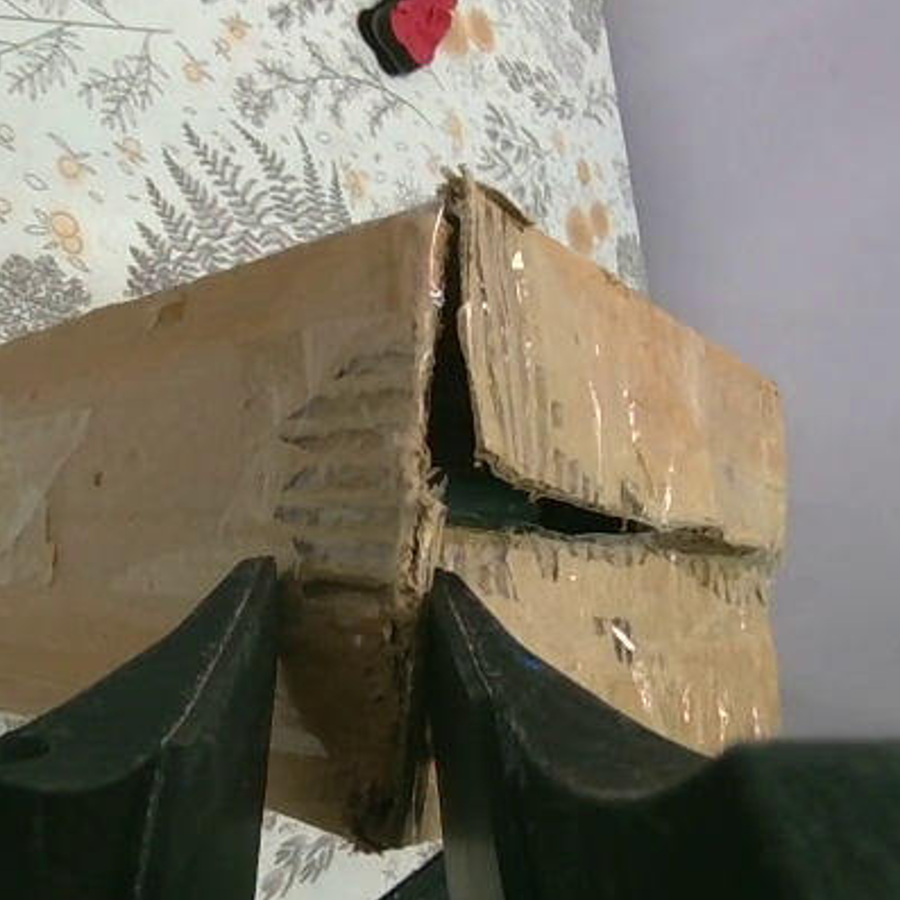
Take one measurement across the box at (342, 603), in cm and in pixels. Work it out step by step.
Physical size ~ 10.5 cm
Edges: (242, 268), (413, 837)
Size in the image = sqrt((413 - 242)**2 + (837 - 268)**2) = 594 px
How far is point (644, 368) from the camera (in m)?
0.19
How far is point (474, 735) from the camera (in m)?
0.08
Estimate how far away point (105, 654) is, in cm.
17.7
